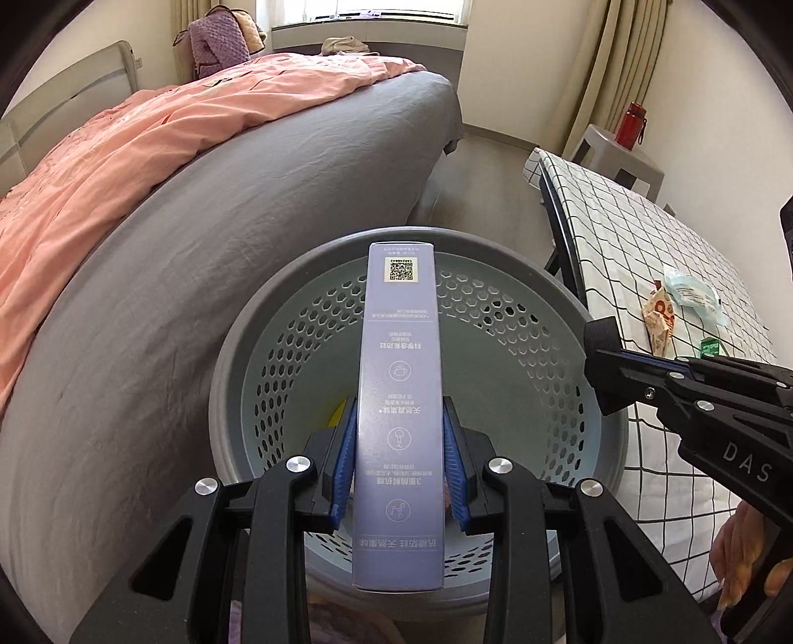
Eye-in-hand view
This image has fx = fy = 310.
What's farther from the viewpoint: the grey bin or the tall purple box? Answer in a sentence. I think the grey bin.
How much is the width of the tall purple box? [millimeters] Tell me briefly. Roughly 30 millimetres.
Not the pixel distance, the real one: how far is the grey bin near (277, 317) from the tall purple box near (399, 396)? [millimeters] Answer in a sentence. The distance is about 132 millimetres.
